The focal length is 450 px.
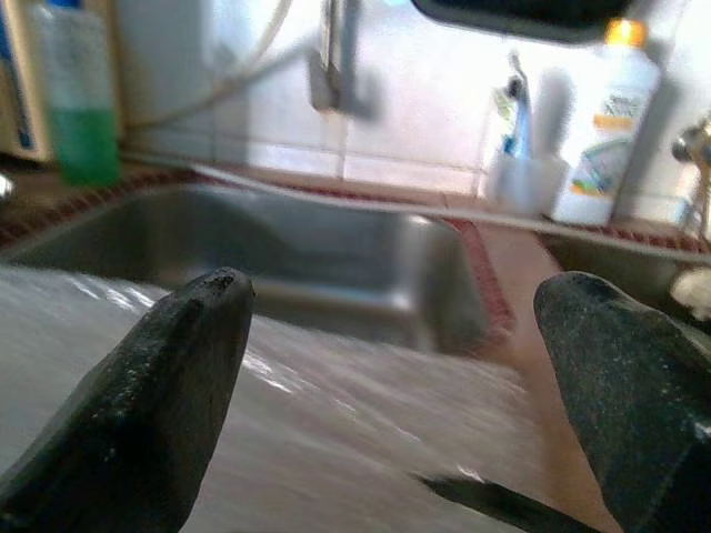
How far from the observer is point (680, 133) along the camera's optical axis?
22.14 inches

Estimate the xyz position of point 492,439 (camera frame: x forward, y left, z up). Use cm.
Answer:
(19.2, -6.0, -7.6)

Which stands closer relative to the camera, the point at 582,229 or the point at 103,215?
the point at 103,215

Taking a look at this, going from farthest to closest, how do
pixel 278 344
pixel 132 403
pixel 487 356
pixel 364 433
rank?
pixel 487 356, pixel 278 344, pixel 364 433, pixel 132 403

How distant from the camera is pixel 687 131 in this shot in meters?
0.558

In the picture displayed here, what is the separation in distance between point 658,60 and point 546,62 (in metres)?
0.127

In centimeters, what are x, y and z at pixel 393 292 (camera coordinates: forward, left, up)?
(58.6, -5.2, -4.0)

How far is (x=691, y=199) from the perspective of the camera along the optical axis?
22.38 inches

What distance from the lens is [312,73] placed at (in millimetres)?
521

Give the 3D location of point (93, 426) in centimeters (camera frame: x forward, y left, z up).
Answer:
(5.5, 3.2, -2.0)

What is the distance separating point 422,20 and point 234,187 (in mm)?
310

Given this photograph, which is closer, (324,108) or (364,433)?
(364,433)

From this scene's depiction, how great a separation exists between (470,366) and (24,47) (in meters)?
0.501

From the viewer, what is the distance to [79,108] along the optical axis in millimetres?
448

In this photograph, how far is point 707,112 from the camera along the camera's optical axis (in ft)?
1.806

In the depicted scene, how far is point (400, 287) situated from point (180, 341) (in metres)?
0.518

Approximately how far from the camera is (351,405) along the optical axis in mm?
198

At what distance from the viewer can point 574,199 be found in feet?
1.749

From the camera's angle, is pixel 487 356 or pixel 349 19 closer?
pixel 487 356

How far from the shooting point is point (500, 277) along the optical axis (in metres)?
0.396

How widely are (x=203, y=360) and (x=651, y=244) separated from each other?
58.4cm

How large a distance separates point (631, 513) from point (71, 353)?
22.2 centimetres

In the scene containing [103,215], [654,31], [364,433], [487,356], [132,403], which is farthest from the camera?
[654,31]
